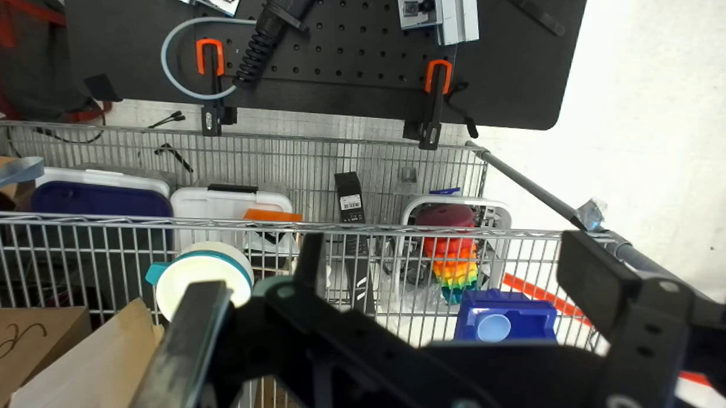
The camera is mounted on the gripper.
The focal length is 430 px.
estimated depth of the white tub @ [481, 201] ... 1138 millimeters.
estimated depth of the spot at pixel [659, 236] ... 1504 millimeters.
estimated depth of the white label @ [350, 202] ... 1130 millimeters.
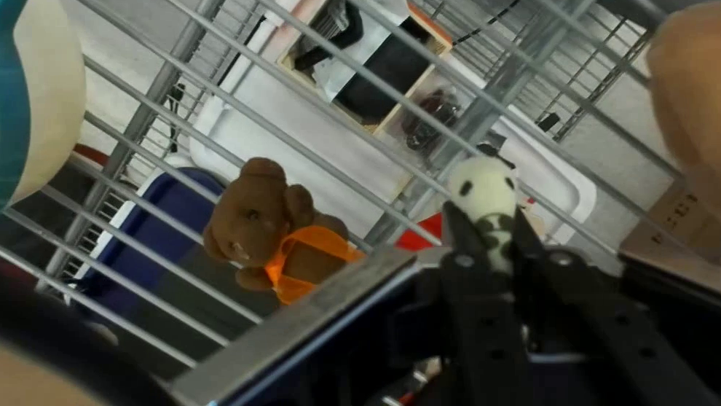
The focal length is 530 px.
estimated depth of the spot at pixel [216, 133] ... 650 millimeters.
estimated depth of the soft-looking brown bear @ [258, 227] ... 196 millimeters.
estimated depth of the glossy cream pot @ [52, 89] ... 182 millimeters.
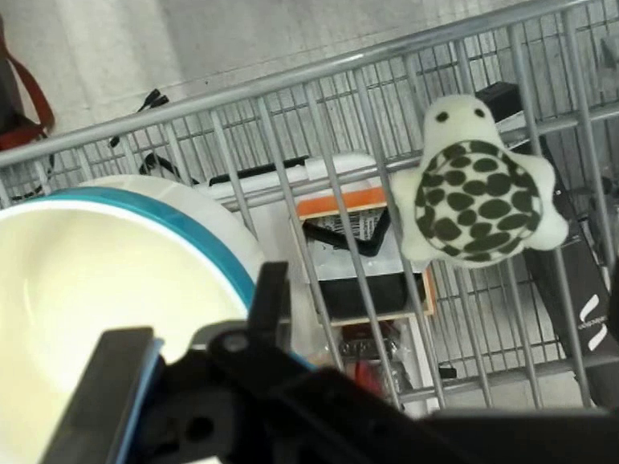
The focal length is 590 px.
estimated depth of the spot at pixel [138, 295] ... 256 millimeters.
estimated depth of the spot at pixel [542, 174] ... 197 millimeters.
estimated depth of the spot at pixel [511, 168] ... 195 millimeters.
